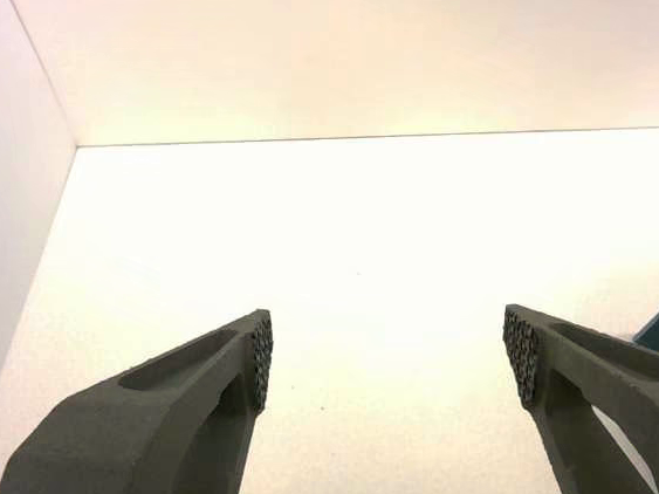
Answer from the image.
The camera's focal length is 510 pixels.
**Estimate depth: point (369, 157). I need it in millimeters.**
about 636mm

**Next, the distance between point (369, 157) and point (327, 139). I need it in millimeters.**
about 63mm

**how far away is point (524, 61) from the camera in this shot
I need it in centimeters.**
about 58.1cm

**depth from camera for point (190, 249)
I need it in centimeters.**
about 55.7cm

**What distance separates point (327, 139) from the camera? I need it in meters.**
about 0.657m

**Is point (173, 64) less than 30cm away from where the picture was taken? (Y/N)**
N

